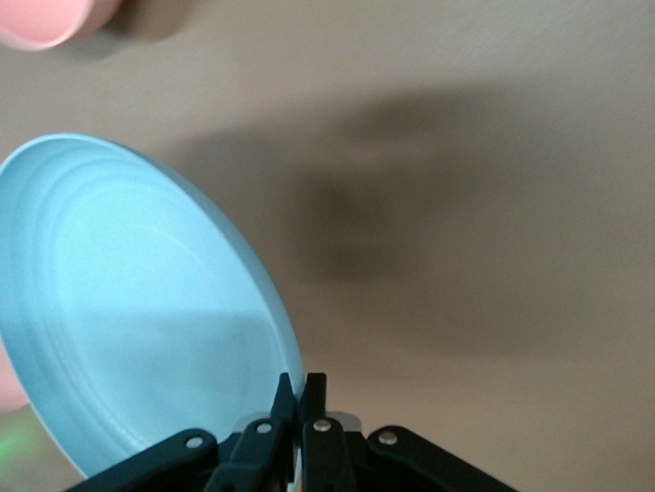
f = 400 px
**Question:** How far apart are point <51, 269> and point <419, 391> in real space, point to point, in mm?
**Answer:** ~299 mm.

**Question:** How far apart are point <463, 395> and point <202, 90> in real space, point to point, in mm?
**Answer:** ~333 mm.

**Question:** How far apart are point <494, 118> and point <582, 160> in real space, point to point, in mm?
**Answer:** ~60 mm.

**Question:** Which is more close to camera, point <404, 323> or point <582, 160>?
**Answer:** Point <582, 160>.

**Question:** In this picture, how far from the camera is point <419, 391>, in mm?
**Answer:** ~358 mm.

